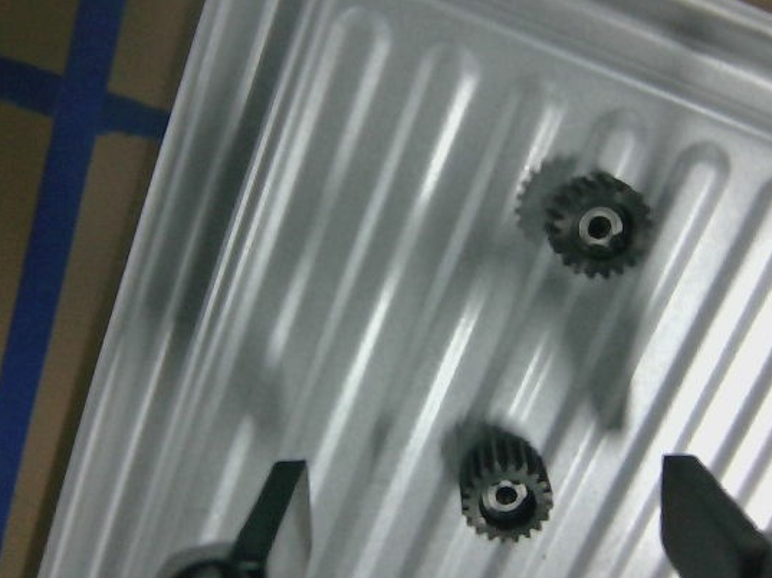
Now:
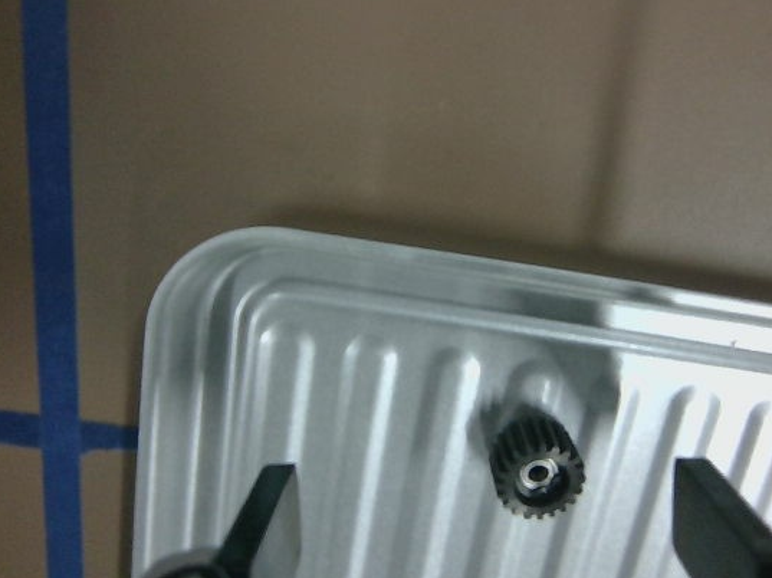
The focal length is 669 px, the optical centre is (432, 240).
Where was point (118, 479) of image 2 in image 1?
[133, 172]
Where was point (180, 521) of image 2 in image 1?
[194, 227]
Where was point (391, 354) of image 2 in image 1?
[473, 70]
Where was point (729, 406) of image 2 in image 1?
out of view
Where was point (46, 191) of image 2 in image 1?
out of view
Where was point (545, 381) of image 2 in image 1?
[630, 141]
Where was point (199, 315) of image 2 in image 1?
out of view
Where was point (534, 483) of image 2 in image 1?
[603, 239]
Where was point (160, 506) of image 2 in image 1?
[178, 197]
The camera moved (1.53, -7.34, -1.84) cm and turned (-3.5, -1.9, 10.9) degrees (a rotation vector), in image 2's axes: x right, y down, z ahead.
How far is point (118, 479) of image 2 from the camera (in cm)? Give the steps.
Same point in image 1: (133, 172)
Lens distortion: small
Without the rotation = (133, 172) rotated by (3.5, 1.9, -10.9) degrees = (146, 187)
Disparity in y = 187 - 479 = -292 px
Pixels from centre = 187 - 240 = -53 px
Depth = (focal length * move down - pixels from centre * move ahead) / disparity = (669 * (-7.34) - (-53) * (-1.84)) / (-292) = (-4910.46 - 97.52) / (-292) = -5007.98 / (-292) = 17.2 cm
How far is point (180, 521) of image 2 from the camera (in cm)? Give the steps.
Same point in image 1: (194, 227)
Lens distortion: small
Without the rotation = (194, 227) rotated by (3.5, 1.9, -10.9) degrees = (216, 229)
Disparity in y = 229 - 521 = -292 px
Pixels from centre = 229 - 240 = -11 px
Depth = (focal length * move down - pixels from centre * move ahead) / disparity = (669 * (-7.34) - (-11) * (-1.84)) / (-292) = (-4910.46 - 20.24) / (-292) = -4930.7 / (-292) = 16.9 cm
